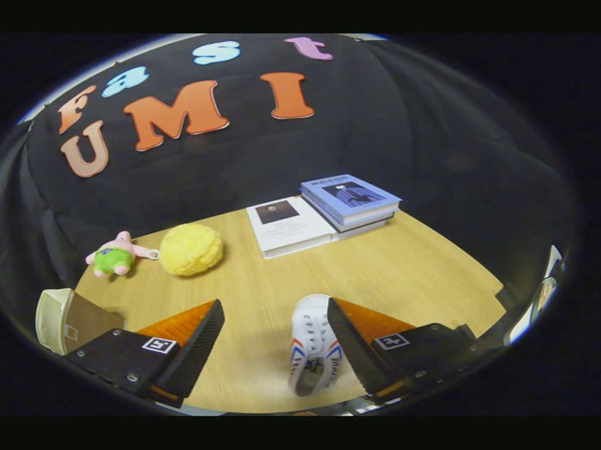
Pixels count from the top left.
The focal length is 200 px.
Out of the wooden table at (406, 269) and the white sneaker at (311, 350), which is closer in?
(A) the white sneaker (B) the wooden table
(A) the white sneaker
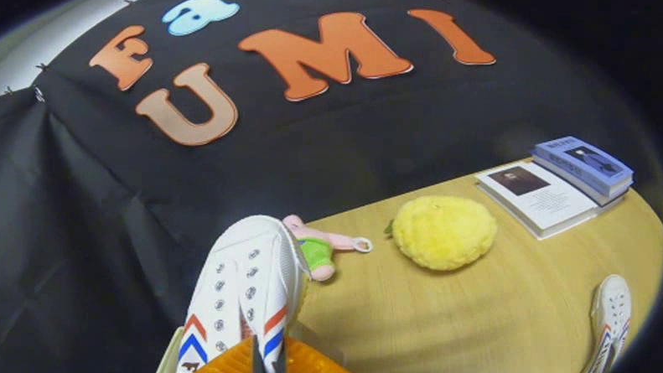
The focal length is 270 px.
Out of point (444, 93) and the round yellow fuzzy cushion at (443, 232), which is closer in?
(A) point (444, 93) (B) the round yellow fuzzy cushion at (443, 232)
(B) the round yellow fuzzy cushion at (443, 232)
